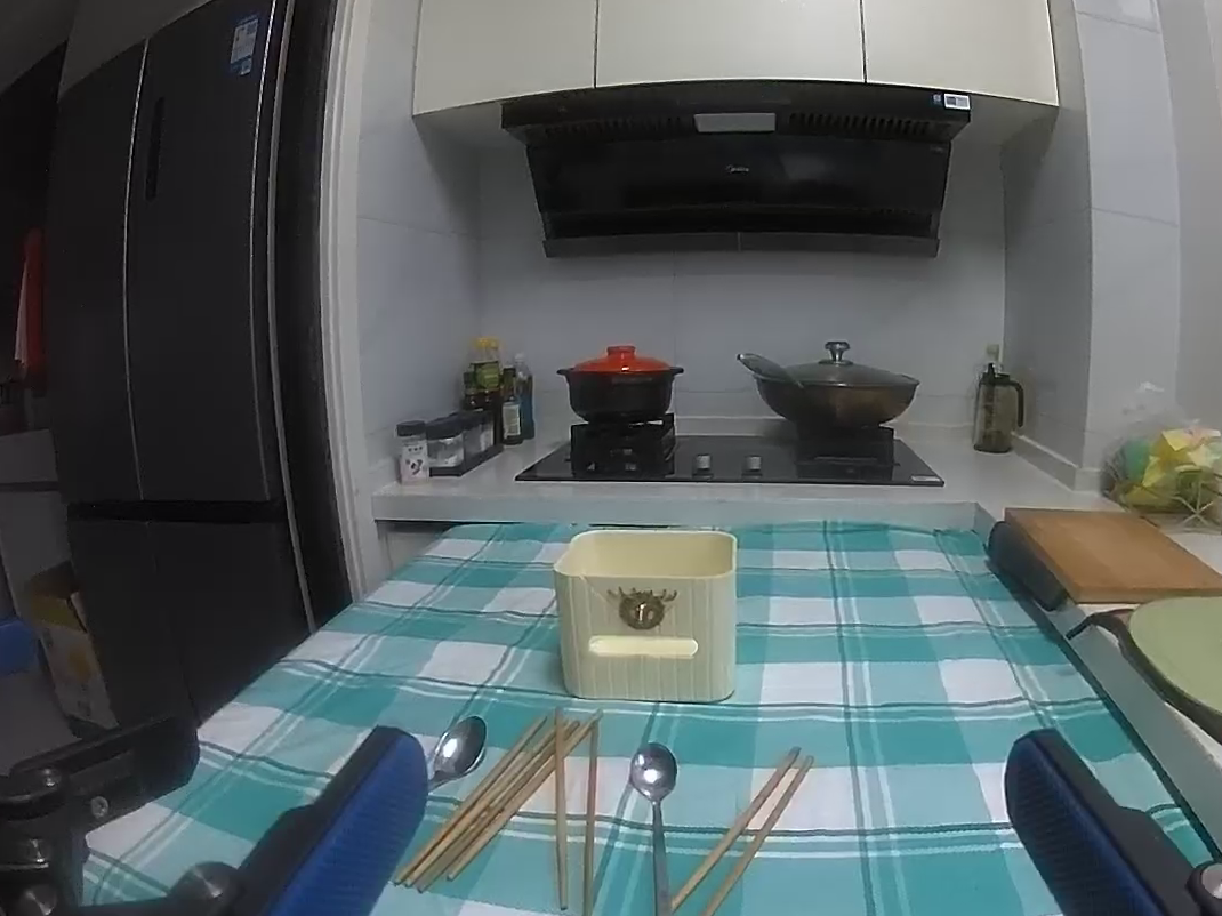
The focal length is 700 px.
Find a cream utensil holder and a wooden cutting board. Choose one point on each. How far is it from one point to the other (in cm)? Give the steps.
Cream utensil holder: at (645, 607), depth ≈ 59.4 cm
Wooden cutting board: at (1102, 554), depth ≈ 74.9 cm
Difference across the image ≈ 52.5 cm
Depth difference = 74.9 - 59.4 = 15.5 cm
Straight-line distance = sqrt(difference across the image^2 + depth difference^2) = sqrt(52.5^2 + 15.5^2) = 54.7 cm
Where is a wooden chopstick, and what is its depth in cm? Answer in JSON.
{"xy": [797, 777], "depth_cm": 51.5}
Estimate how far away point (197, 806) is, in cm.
41.4
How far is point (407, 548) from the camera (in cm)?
117.6
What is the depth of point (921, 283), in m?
1.509
